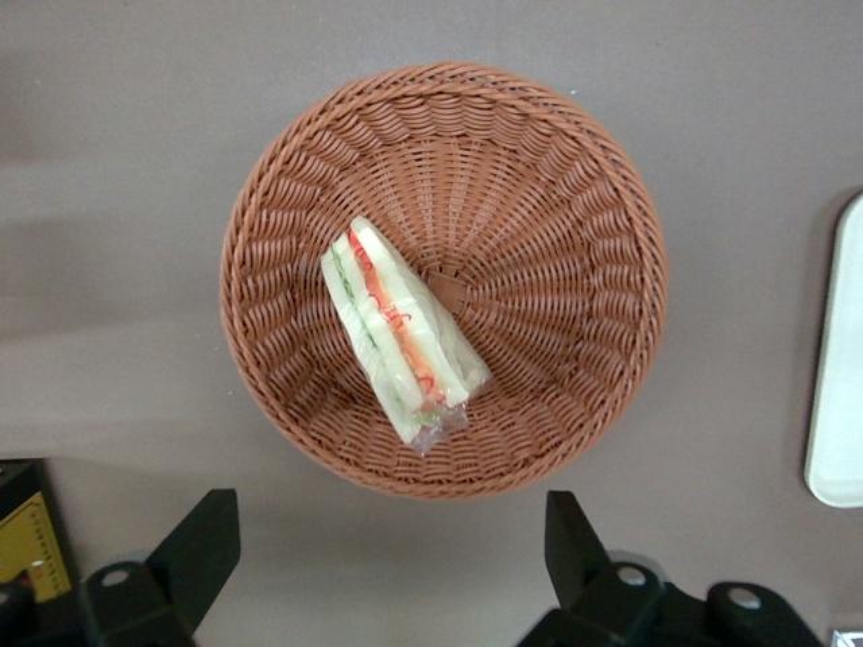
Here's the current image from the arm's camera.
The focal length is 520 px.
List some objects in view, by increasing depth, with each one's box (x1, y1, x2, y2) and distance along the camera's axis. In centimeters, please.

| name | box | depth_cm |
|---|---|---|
| wrapped sandwich | [321, 217, 491, 454] | 29.2 |
| brown wicker basket | [221, 63, 666, 499] | 36.1 |
| black and yellow box | [0, 460, 77, 603] | 42.3 |

